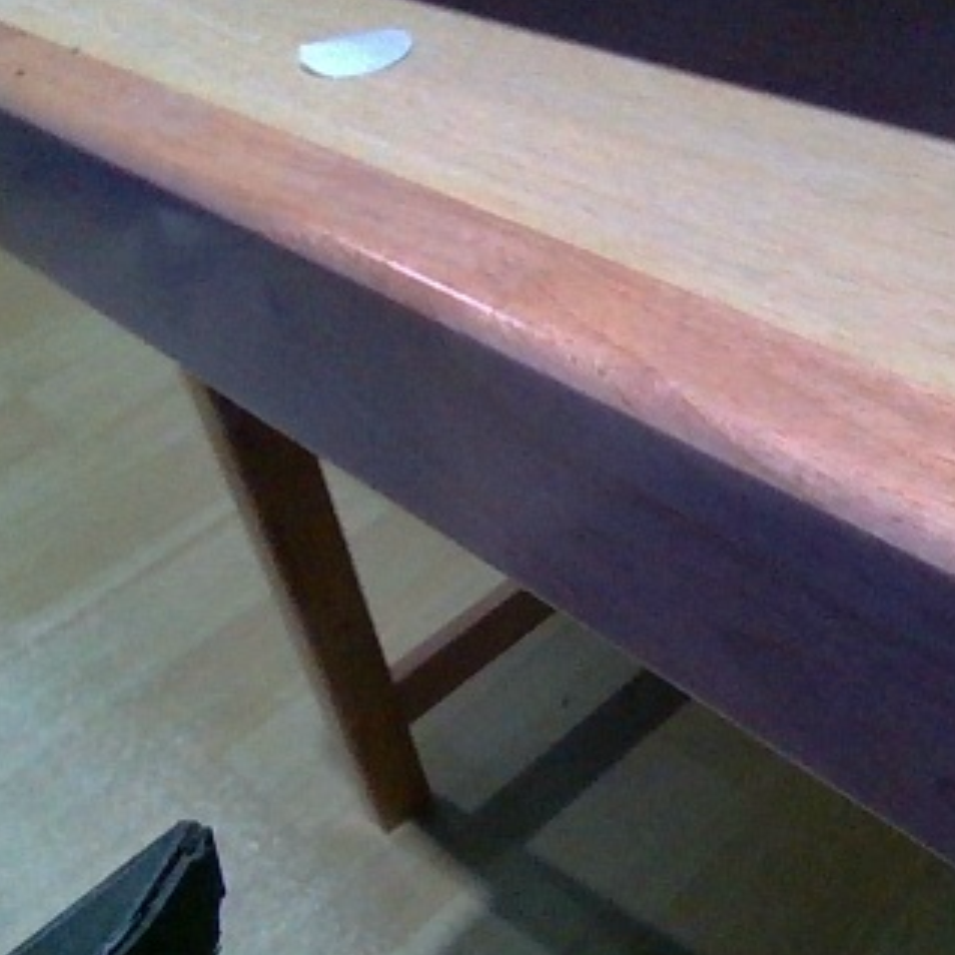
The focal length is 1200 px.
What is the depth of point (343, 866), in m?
0.892
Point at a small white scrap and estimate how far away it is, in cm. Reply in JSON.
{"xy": [355, 49], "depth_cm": 26.4}
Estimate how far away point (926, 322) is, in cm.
16.9
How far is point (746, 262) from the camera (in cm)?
18.5
